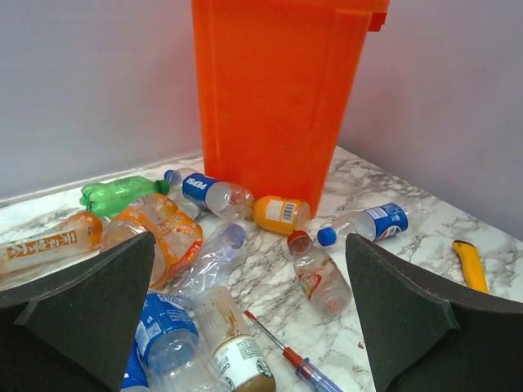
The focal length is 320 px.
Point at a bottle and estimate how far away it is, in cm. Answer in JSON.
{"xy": [325, 287], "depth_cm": 42.2}
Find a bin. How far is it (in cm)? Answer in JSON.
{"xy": [276, 60], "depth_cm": 45.9}
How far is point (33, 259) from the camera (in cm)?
44.7
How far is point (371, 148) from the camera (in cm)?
87.9
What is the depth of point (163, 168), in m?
0.741
